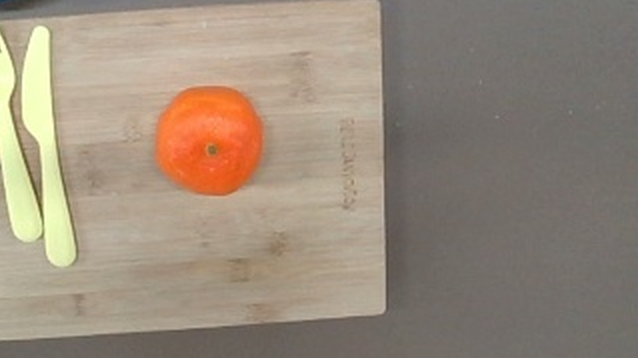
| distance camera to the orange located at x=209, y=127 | 50 centimetres |
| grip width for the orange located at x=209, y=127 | 7 centimetres |
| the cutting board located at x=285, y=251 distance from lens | 58 centimetres |
